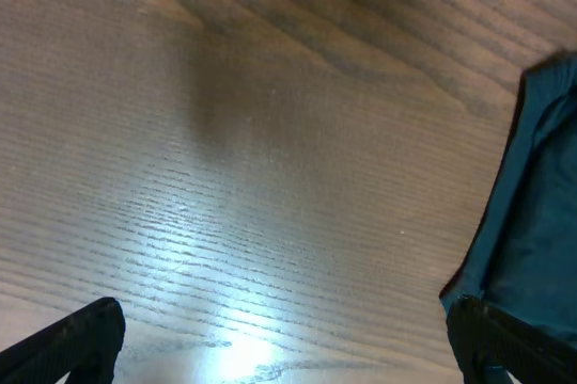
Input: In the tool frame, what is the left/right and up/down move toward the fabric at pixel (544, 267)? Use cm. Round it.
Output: Right by 18 cm, down by 8 cm
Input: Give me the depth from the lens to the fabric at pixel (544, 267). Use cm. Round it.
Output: 24 cm
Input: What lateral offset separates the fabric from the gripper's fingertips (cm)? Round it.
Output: Right by 18 cm
